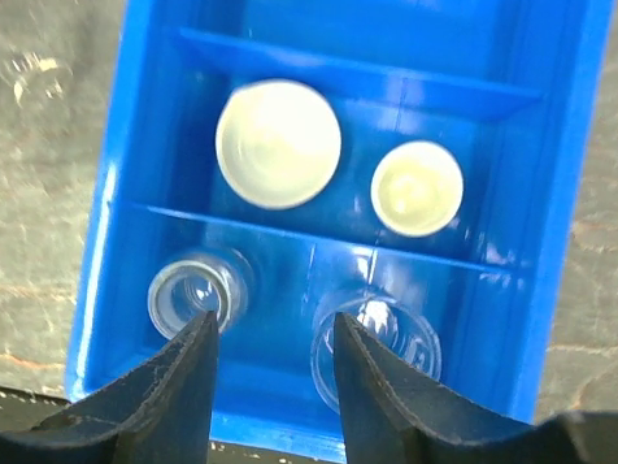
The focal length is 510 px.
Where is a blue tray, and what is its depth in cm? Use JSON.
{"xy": [464, 46], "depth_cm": 28.5}
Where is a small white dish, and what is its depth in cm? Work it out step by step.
Location: (279, 135)
Edge pixels: (278, 79), (278, 208)
Span in pixels = 208 − 79 = 129 px
Actual span ≈ 6.5 cm
Distance = focal length × actual span ÷ span in pixels = 510 × 6.5 ÷ 129 = 25.7 cm
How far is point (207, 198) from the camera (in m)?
0.288
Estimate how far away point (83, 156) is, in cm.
29.7
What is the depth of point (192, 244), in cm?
28.9
